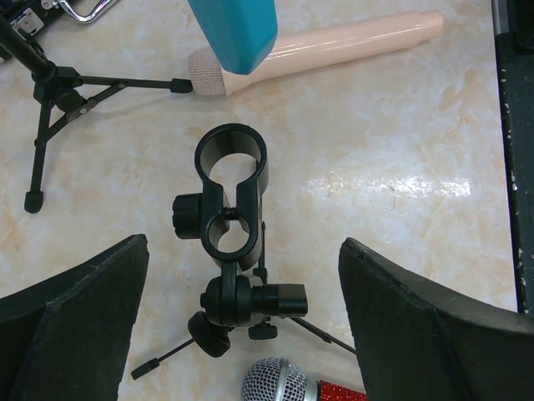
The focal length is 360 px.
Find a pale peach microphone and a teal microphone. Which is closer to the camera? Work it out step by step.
Pale peach microphone: pixel (305, 50), depth: about 32.7 cm
Teal microphone: pixel (237, 21), depth: about 9.9 cm
Compare the depths: 9.9 < 32.7
Answer: teal microphone
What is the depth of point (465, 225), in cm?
29.9
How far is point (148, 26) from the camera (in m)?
0.393
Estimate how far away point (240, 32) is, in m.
0.101
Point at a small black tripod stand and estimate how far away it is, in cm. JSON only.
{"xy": [57, 79], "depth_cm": 30.9}
